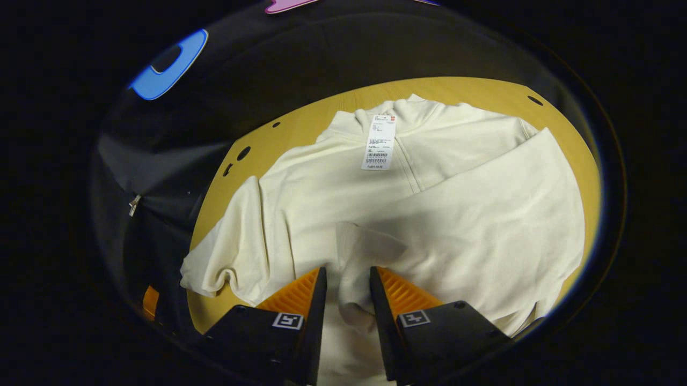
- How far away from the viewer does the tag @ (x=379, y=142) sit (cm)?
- Close to 22.4 centimetres.
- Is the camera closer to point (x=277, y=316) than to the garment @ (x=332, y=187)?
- yes
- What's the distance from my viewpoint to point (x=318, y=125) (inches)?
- Looks like 12.8 inches.
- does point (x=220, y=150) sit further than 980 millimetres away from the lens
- no
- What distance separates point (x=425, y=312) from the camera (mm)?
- Approximately 61 millimetres.
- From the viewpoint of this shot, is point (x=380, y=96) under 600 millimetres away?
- yes
